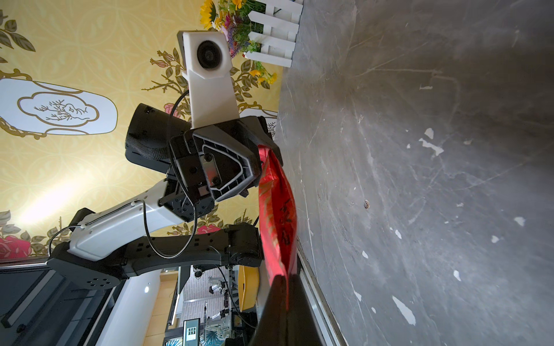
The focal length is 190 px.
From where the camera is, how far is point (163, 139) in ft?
0.79

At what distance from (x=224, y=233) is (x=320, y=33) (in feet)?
1.46

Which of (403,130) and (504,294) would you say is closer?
(504,294)

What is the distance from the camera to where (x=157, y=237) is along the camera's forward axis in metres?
0.43

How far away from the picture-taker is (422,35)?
18.2 cm

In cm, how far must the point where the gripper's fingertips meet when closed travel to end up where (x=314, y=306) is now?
31.1

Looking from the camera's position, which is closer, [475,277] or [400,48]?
[475,277]

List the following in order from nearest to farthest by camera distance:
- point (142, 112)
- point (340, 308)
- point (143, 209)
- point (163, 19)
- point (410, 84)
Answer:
point (410, 84)
point (142, 112)
point (340, 308)
point (143, 209)
point (163, 19)

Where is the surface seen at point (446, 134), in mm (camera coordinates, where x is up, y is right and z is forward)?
(30, 134, 159)

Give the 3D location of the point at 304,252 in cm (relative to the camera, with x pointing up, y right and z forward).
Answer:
(-15.1, 4.5, 40.3)

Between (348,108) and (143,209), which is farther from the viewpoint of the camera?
(143,209)

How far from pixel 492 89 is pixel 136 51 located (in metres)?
0.71

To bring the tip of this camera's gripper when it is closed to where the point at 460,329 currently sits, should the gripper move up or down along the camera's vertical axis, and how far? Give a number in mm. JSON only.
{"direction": "down", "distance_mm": 57}

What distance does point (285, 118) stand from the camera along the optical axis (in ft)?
1.81

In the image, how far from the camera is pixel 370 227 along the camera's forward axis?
233 millimetres

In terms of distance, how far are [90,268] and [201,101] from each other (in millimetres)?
398

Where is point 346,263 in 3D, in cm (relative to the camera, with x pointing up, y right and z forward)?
(-11.8, 8.9, 27.3)

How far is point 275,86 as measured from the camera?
25.40 inches

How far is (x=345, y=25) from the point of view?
299mm

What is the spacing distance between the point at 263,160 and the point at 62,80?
0.70 meters

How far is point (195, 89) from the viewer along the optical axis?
179mm

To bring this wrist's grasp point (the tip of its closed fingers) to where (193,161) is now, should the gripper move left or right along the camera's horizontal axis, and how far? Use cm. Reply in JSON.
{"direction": "left", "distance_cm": 9.1}

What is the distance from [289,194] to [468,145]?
0.460 feet

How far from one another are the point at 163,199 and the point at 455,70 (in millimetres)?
377

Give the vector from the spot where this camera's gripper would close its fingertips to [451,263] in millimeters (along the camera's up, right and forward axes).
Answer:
(-15, 131, 57)

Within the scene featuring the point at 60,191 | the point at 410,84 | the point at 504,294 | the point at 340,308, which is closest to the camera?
the point at 504,294

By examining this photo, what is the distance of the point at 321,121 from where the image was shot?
358mm
